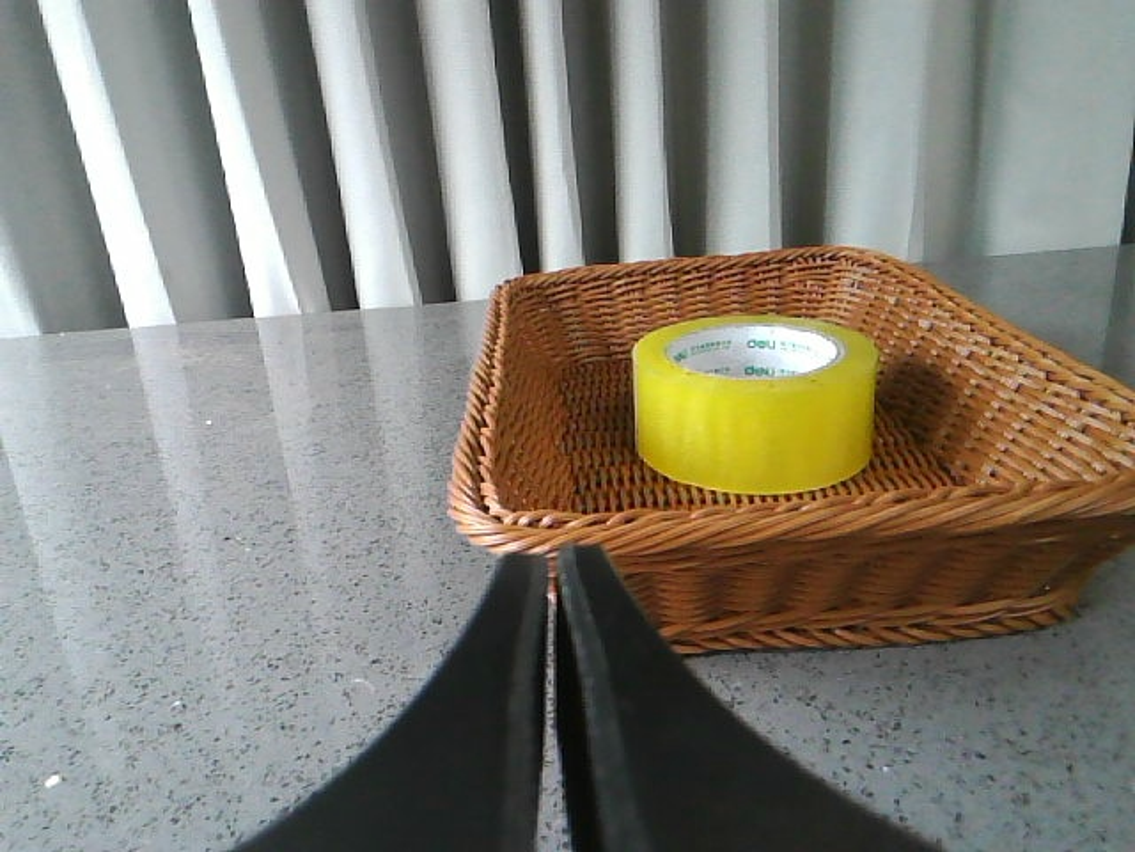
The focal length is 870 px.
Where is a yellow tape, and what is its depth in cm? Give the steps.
Location: (751, 403)
Endpoints: (635, 403), (871, 403)
Size in the image = 871 - 635 = 236 px
True size ≈ 10.5 cm
Distance = focal length * true size / size in the image = 870 * 10.5 / 236 = 38.7 cm
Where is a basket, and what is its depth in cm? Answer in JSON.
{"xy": [983, 513], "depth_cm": 25.7}
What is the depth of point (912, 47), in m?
0.695
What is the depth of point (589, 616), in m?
0.090
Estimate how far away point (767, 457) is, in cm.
37.0
